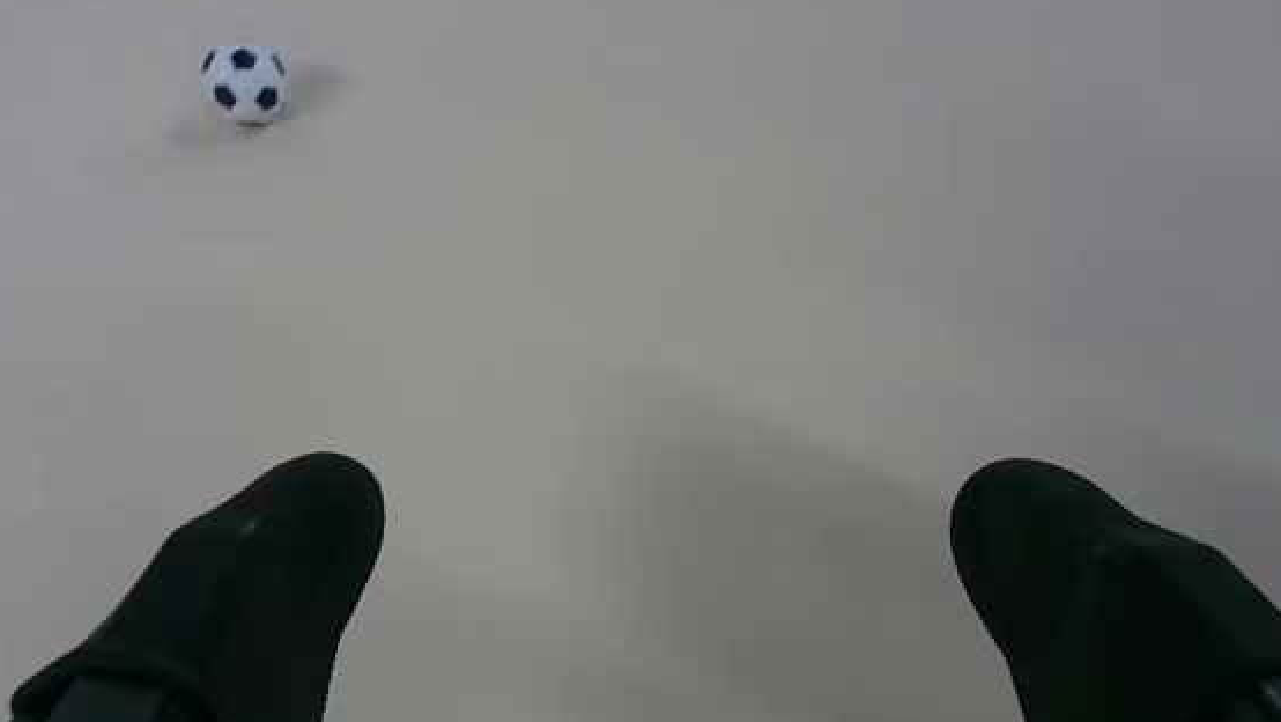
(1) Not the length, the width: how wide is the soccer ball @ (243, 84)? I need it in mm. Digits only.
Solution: 26
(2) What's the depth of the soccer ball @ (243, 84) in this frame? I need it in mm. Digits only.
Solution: 277
